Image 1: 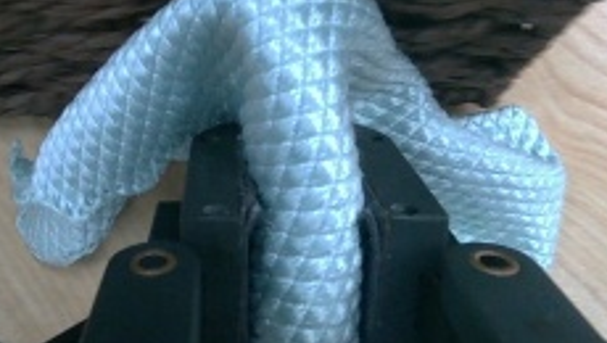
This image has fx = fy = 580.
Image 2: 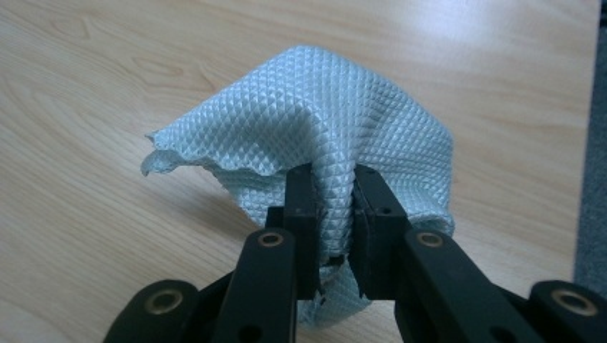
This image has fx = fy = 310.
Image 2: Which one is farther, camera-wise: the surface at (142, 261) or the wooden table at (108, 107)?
the wooden table at (108, 107)
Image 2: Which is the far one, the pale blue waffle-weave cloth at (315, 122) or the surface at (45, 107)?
the surface at (45, 107)
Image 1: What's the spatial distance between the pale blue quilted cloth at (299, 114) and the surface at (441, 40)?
approximately 1.0 inches
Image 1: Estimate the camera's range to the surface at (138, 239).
approximately 3.9 inches
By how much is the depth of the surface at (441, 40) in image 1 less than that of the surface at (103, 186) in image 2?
3.4 inches
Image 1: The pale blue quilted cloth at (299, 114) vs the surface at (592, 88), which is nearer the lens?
the pale blue quilted cloth at (299, 114)
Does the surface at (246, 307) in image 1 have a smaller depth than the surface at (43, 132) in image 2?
yes
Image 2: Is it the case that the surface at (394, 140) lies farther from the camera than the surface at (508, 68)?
no
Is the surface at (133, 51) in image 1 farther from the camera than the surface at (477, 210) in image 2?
no
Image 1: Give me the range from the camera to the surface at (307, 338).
approximately 3.1 inches
